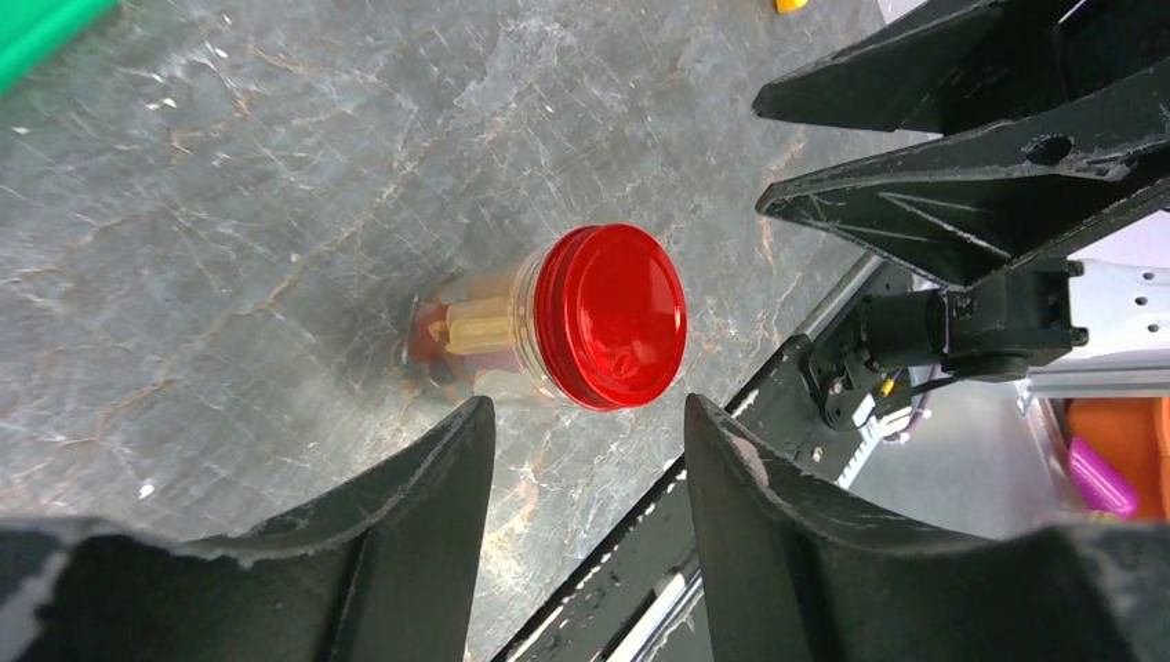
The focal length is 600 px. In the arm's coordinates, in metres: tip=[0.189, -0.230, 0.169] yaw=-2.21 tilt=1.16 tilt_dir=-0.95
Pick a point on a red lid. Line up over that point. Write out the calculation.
Red lid: at (611, 304)
Where the gripper would land: (395, 423)
Error right in the image ≈ 0.031 m
Error up in the image ≈ 0.035 m
Image right, in the arm's axes = (cos(yaw), sin(yaw)) = (cos(-2.21), sin(-2.21)) = (-0.597, -0.803)
Image up, in the arm's axes = (-sin(yaw), cos(yaw)) = (0.803, -0.597)
Move = error right × image right + error up × image up = 0.031 × (-0.597, -0.803) + 0.035 × (0.803, -0.597) = (0.010, -0.046) m
Target = tip + move = (0.189, -0.230) + (0.010, -0.046) = (0.199, -0.276) m
Length of the move = √(0.010² + (-0.046)²) = 0.047 m
Lined up before the move (within 0.02 m)? 0.047 ≥ 0.02, so no
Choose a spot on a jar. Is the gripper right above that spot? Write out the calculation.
Jar: at (549, 330)
Where the gripper would land: (395, 423)
Error right in the image ≈ 0.009 m
Error up in the image ≈ 0.025 m
Image right, in the arm's axes = (cos(yaw), sin(yaw)) = (cos(-2.21), sin(-2.21)) = (-0.597, -0.803)
Image up, in the arm's axes = (-sin(yaw), cos(yaw)) = (0.803, -0.597)
Move = error right × image right + error up × image up = 0.009 × (-0.597, -0.803) + 0.025 × (0.803, -0.597) = (0.015, -0.022) m
Target = tip + move = (0.189, -0.230) + (0.015, -0.022) = (0.204, -0.252) m
Length of the move = √(0.015² + (-0.022)²) = 0.027 m
Lined up (within 0.02 m)? 0.027 ≥ 0.02, so no
